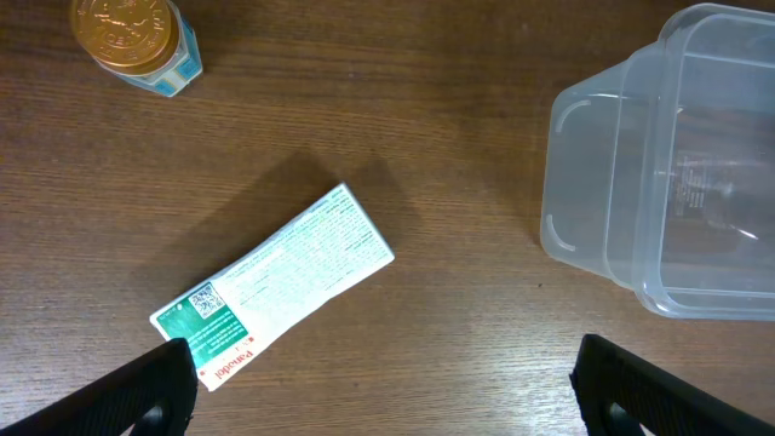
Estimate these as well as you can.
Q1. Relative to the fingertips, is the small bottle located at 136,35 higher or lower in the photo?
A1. higher

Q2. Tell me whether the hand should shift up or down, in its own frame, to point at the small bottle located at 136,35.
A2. up

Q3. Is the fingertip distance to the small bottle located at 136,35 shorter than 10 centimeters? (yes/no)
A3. no

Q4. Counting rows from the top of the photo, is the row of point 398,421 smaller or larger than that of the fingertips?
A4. larger

